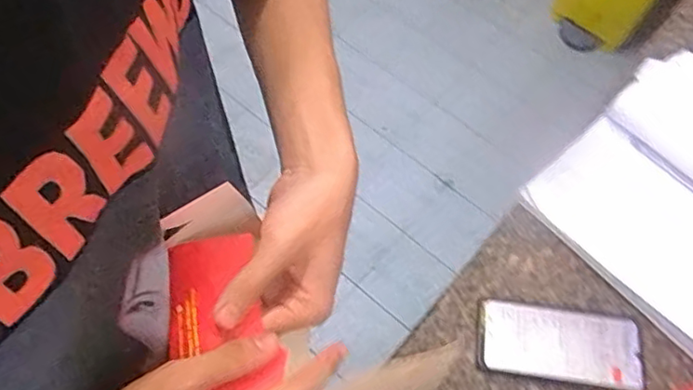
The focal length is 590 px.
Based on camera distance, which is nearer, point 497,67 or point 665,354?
point 665,354

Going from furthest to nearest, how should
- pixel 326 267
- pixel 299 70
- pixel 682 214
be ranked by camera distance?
1. pixel 682 214
2. pixel 299 70
3. pixel 326 267

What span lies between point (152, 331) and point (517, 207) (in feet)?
1.571

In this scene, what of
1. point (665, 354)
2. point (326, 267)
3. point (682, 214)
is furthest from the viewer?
point (682, 214)

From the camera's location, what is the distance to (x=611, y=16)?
6.214 ft

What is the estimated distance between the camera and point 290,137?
0.418 m

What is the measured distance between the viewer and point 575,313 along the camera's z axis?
0.643 metres

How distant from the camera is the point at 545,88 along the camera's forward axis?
1876 mm

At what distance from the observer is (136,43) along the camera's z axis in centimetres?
27.4

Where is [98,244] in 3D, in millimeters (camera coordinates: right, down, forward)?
(-115, 23, 275)

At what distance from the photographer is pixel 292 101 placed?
42.1cm

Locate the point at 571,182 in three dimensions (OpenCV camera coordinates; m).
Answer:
(0.304, -0.017, 0.805)

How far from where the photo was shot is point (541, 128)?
1783mm

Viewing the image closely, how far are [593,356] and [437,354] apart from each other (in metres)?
0.344

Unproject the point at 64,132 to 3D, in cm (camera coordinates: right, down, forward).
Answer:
(-11.3, -2.5, 23.7)

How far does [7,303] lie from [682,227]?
72.9 centimetres

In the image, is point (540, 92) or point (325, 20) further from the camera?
point (540, 92)

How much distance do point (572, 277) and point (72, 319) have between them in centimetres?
55.5

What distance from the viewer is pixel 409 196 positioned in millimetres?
1729

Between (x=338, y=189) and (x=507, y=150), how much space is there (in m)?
1.461

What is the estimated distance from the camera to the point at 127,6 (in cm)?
26.7

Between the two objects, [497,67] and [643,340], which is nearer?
[643,340]

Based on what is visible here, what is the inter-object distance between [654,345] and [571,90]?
1.332m
